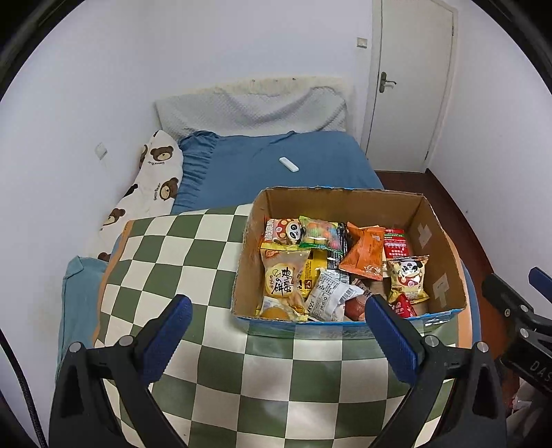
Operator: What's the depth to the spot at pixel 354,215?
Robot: about 42.9 centimetres
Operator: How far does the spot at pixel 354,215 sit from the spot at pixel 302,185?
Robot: about 80.2 centimetres
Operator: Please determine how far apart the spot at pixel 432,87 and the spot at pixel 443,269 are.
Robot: about 196.6 centimetres
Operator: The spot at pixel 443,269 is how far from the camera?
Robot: about 30.1 centimetres
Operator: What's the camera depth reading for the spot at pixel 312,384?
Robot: about 28.3 centimetres
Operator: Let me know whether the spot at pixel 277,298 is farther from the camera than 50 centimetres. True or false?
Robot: false
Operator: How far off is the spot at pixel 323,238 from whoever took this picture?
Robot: about 35.4 centimetres
